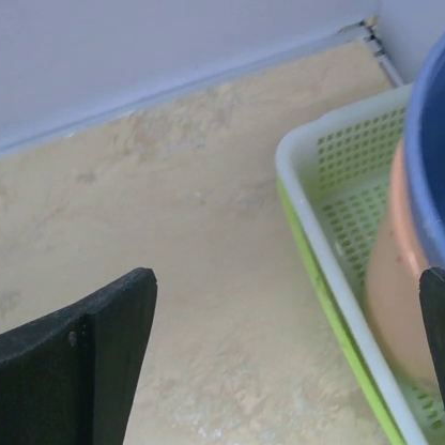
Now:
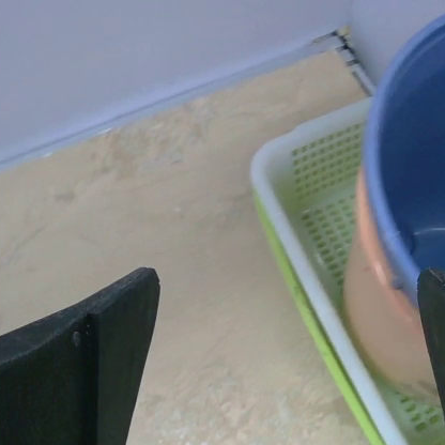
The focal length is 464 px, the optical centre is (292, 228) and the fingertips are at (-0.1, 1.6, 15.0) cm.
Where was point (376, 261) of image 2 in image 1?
[410, 251]
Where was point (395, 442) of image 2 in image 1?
[413, 438]
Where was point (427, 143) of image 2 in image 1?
out of view
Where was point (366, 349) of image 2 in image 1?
[387, 342]
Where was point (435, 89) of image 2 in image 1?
out of view
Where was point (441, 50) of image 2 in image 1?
out of view
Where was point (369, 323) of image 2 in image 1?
[393, 316]
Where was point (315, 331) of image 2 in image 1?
[335, 322]
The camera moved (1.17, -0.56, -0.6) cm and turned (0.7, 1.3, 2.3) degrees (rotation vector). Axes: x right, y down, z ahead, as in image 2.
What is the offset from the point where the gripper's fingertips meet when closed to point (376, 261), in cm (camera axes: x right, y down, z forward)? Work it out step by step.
Match in image 1: (410, 251)
Lens distortion: small
Without the rotation = (410, 251) rotated by (-0.7, -1.3, -2.3) degrees = (400, 252)
Shift in x = 400 - 376 = 24 px
Pixels from centre = 400 - 292 = 108 px
Depth = (focal length · move right - pixels from centre · move ahead) / shift = (464 · 1.17 - 108 · (-0.6)) / 24 = (542.88 - (-64.8)) / 24 = 607.68 / 24 = 25.3 cm
Right of the camera = (x - centre x) · depth / focal length = (376 - 292) · 25.3 / 464 = 4.6 cm
Down from the camera = (y - centre y) · depth / focal length = (261 - 228) · 25.3 / 464 = 1.8 cm
From the fingertips = (right, down, depth) - fingertips = (4.6, 1.8, 25.3) - (-0.1, 1.6, 15.0) = (4.7, 0.2, 10.3) cm
Between the fingers? no
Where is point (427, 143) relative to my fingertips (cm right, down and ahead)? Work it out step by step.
Match in image 1: out of view, so can't triangulate
Estimated depth ≈ 37.2 cm
Right of the camera = (x - centre x) · depth / focal length = (427 - 292) · 37.2 / 464 = 10.8 cm
Down from the camera = (y - centre y) · depth / focal length = (143 - 228) · 37.2 / 464 = -6.8 cm
From the fingertips = (right, down, depth) - fingertips = (10.8, -6.8, 37.2) - (-0.1, 1.6, 15.0) = (10.9, -8.4, 22.2) cm
Between the fingers? no
